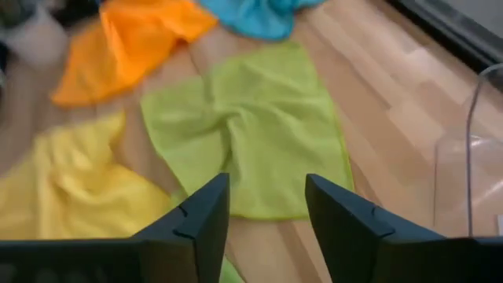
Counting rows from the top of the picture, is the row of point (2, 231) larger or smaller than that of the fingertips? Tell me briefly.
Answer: The row number is larger for point (2, 231).
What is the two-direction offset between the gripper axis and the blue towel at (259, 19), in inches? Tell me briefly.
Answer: Move the gripper 0.2 in right and 3.9 in up.
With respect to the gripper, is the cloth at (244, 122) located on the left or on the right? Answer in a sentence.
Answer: To grasp the cloth at (244, 122), the jaws have to slide left.
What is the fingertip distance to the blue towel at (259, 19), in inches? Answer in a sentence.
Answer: From the fingertips, the distance to the blue towel at (259, 19) comes to 16.9 in.
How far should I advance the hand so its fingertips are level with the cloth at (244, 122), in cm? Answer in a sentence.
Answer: The forward distance from the fingertips along the gripper's pointing direction to the cloth at (244, 122) is 26.2 cm.
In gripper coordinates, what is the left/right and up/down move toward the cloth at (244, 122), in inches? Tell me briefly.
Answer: Move the gripper 0.8 in left and 2.0 in down.
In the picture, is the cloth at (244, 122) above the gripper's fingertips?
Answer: Yes.
